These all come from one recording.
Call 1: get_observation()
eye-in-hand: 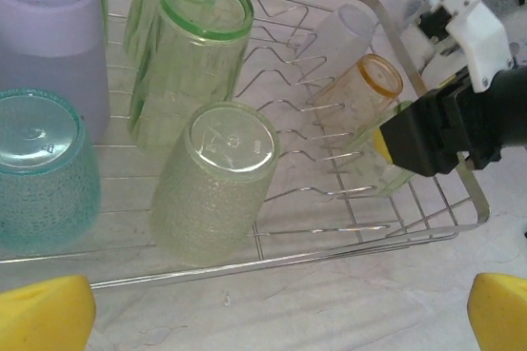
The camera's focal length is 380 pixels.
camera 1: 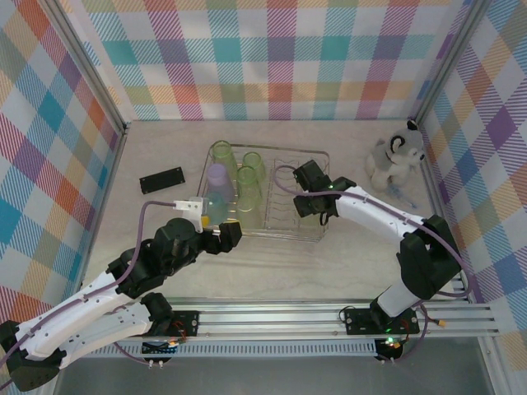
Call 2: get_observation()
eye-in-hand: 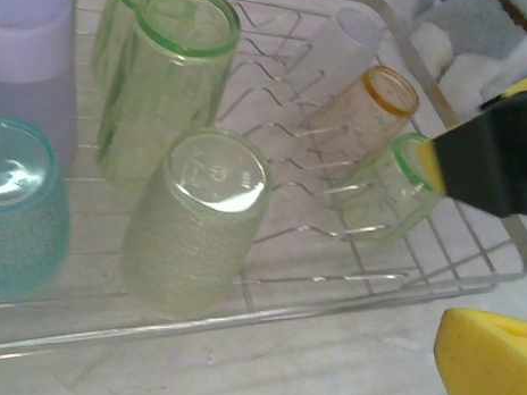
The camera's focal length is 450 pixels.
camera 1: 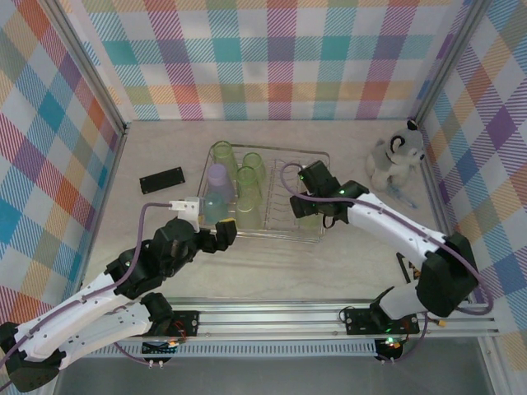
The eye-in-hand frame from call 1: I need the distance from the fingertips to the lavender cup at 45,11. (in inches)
7.5 inches
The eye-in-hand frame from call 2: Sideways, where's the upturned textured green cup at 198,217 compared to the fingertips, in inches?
0.2 inches left
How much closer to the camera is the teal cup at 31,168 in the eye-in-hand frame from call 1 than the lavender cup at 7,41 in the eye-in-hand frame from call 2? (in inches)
1.3 inches
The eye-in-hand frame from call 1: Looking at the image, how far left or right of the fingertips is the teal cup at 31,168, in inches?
4.8 inches left
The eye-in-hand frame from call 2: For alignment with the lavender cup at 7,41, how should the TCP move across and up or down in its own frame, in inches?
3.8 inches left, 1.3 inches up
